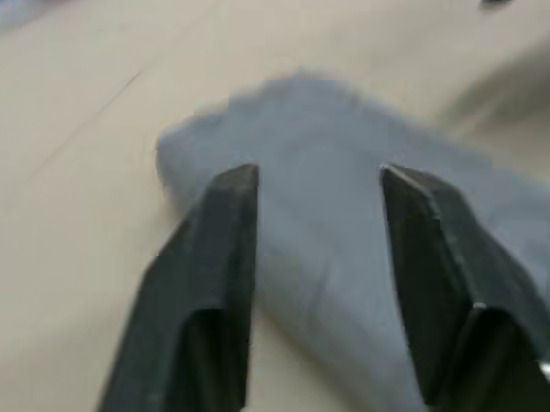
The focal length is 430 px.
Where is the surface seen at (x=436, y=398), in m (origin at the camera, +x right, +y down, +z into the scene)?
(0.027, 0.032, 0.069)

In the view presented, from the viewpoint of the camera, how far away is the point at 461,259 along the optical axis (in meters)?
0.061

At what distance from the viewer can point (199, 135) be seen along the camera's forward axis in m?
0.239

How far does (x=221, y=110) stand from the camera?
0.256m

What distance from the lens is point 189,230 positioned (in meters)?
0.071

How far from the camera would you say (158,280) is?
0.219ft

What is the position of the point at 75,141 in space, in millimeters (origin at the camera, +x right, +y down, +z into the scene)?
(-149, -49, 331)

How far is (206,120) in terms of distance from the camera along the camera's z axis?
0.822 feet

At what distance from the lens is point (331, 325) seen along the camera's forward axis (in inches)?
5.83

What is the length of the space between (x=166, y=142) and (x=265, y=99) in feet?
0.208

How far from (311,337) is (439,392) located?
9.1 centimetres

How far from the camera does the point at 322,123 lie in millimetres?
235

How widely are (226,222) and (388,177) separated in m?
0.040

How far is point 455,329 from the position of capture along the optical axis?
0.061 metres

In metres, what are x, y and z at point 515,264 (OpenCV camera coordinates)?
(0.036, 0.009, 0.063)

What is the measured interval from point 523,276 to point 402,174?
3.1cm
